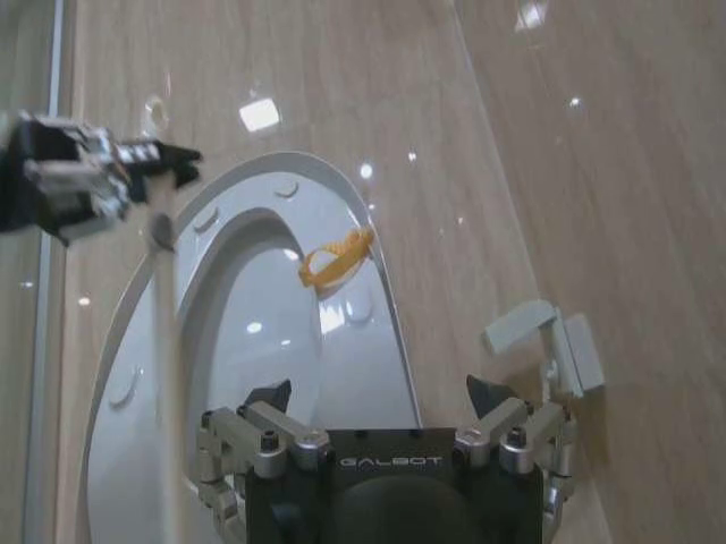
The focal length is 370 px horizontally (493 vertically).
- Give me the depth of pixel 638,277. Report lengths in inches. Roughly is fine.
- 20 in
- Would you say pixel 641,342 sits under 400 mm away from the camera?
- no
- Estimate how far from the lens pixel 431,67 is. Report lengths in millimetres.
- 965 mm
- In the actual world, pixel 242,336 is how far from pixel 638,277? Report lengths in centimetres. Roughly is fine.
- 55 cm
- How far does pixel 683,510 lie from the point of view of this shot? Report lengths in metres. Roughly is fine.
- 0.50 m
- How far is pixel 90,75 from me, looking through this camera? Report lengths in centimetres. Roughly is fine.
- 105 cm
